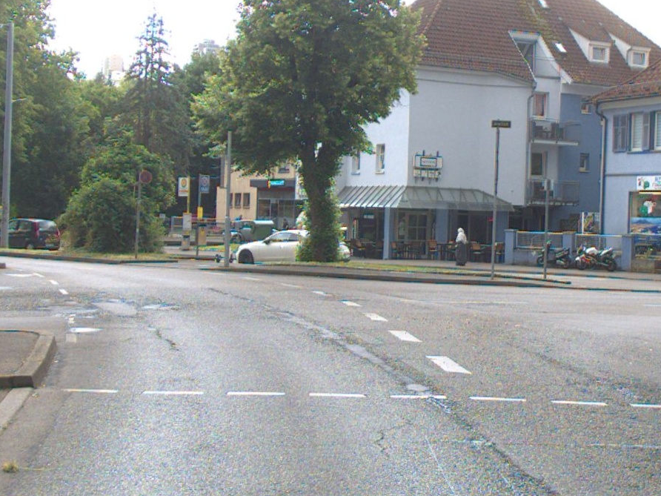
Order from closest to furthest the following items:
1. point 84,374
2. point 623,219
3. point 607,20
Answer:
point 84,374
point 623,219
point 607,20

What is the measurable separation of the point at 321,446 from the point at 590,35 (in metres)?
56.5

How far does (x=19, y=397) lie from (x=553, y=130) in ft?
172

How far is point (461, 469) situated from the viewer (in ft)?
24.0

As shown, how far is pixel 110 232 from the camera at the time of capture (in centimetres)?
4369

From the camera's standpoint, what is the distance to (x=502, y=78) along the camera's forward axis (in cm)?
5767

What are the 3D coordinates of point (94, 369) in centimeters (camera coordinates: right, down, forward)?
(-229, 113, 1184)

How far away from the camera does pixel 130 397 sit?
393 inches

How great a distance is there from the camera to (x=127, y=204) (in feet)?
144

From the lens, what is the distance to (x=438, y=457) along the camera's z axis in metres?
7.67

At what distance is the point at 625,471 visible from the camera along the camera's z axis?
24.2ft

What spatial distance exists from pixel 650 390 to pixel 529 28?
172 ft

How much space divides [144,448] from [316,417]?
5.38ft

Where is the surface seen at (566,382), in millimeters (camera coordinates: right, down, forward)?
(2315, 1254, 11664)

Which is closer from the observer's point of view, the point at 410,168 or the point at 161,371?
the point at 161,371

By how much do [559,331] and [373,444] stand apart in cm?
1009

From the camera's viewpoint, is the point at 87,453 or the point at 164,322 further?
the point at 164,322

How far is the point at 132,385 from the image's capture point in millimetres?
10845

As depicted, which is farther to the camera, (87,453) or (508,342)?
(508,342)

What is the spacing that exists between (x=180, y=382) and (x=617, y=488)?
507cm

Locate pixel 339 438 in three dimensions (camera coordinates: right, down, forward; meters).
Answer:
(0.06, 1.25, 8.34)

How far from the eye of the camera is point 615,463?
7.71m

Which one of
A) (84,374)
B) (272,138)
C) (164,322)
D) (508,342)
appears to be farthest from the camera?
(272,138)
